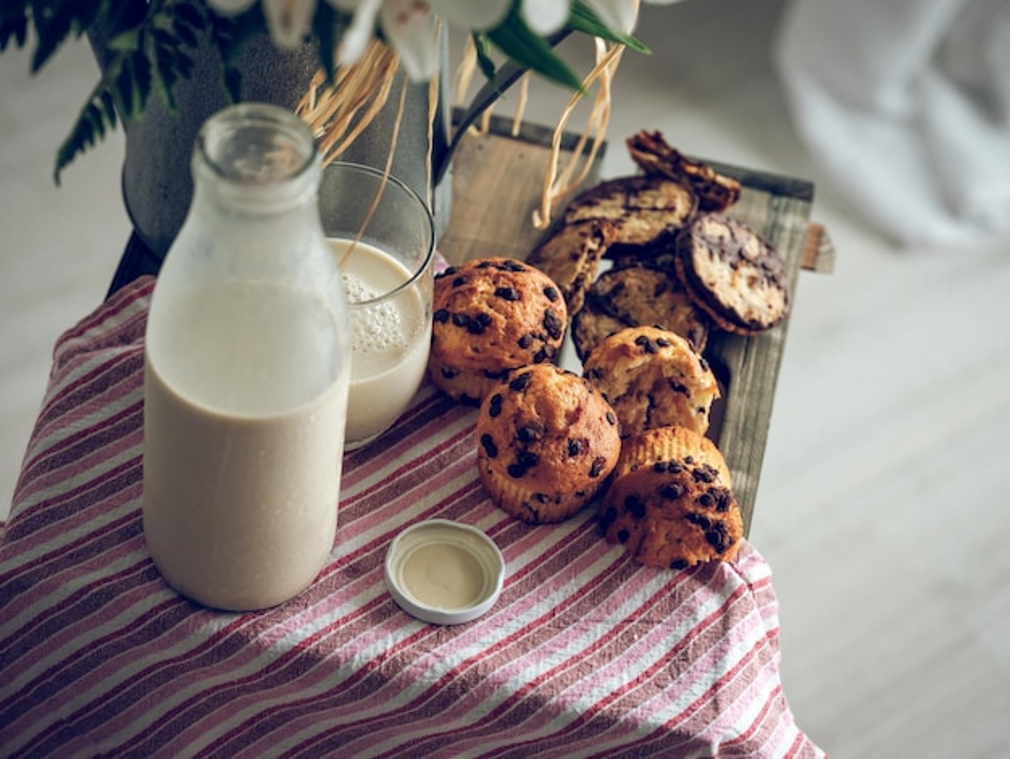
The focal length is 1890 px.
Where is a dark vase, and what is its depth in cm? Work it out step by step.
Position in the image: (270, 86)
Edges: (125, 163), (447, 112)
Apparent size = sqrt((447 - 125)**2 + (163 - 112)**2) = 326 px
Real size ~ 15.8 cm
Depth = focal length * real size / apparent size = 1890 * 15.8 / 326 = 91.6 cm
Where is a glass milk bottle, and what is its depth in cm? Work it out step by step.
Position in the image: (246, 370)
Edges: (236, 608), (255, 104)
Apparent size = sqrt((255 - 236)**2 + (608 - 104)**2) = 504 px
Real size ~ 19.6 cm
Depth = focal length * real size / apparent size = 1890 * 19.6 / 504 = 73.5 cm
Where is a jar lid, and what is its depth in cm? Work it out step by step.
Position in the image: (444, 572)
Edges: (386, 562), (504, 580)
Apparent size = sqrt((504 - 386)**2 + (580 - 562)**2) = 119 px
Real size ~ 5.4 cm
Depth = focal length * real size / apparent size = 1890 * 5.4 / 119 = 85.8 cm
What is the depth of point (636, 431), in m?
0.901
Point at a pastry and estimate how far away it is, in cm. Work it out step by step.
Position in the image: (546, 443)
Edges: (536, 524), (554, 365)
Apparent size = sqrt((554 - 536)**2 + (524 - 365)**2) = 160 px
Real size ~ 7.2 cm
Depth = focal length * real size / apparent size = 1890 * 7.2 / 160 = 85.0 cm
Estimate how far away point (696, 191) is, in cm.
102.2
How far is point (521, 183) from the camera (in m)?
1.069
